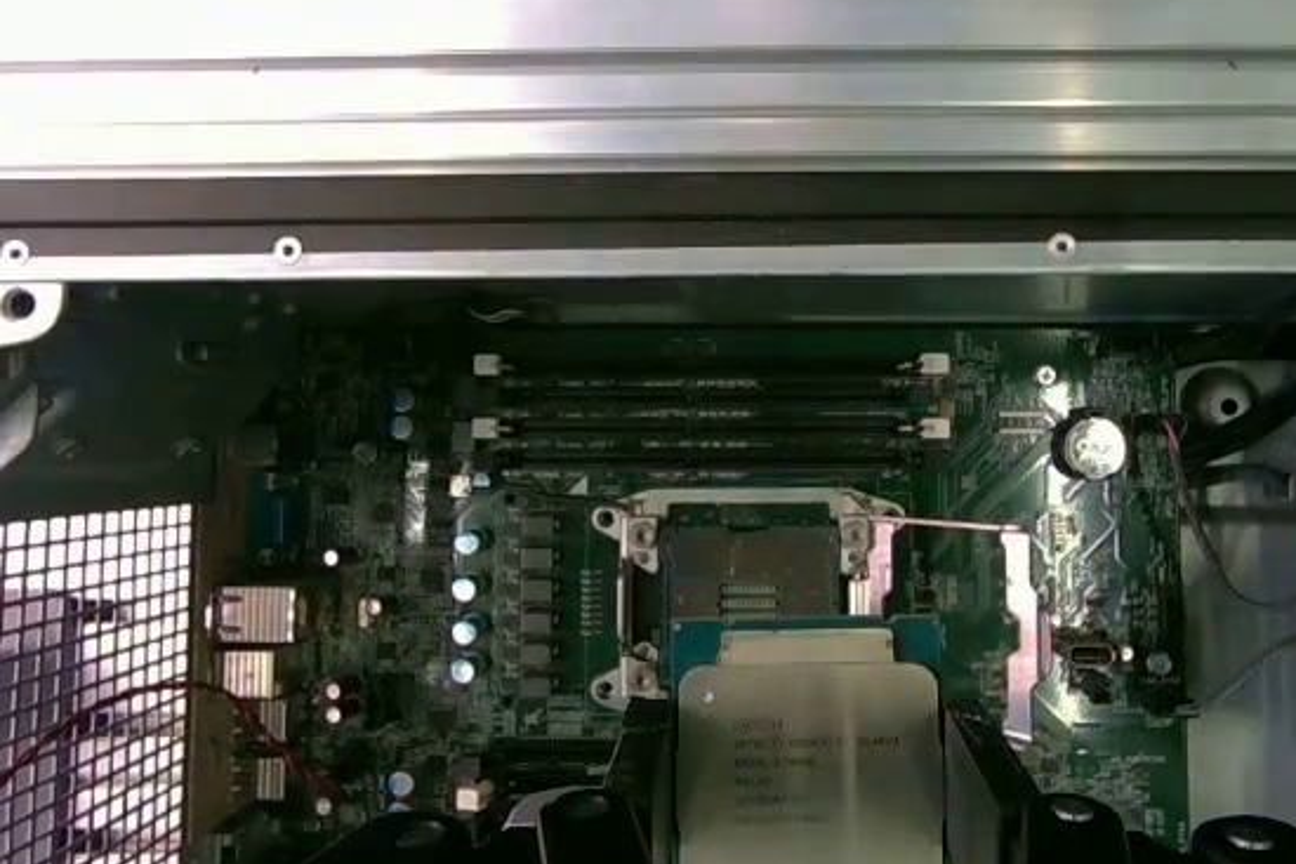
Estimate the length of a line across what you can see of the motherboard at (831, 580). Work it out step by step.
True span ≈ 30.4 cm
Opposite edges: (240, 571), (1180, 586)
Apparent span = √((1180 − 240)² + (586 − 571)²) = 940 px
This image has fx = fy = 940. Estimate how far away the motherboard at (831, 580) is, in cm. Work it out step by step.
Distance = focal length × true span ÷ apparent span = 940 × 30.4 ÷ 940 = 30.4 cm
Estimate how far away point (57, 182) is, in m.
0.167
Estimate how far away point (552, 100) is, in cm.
33.8
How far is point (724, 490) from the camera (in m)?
0.308
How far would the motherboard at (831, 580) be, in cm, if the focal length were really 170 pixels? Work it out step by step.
Distance = focal length × true span ÷ apparent span = 170 × 30.4 ÷ 940 = 5.5 cm
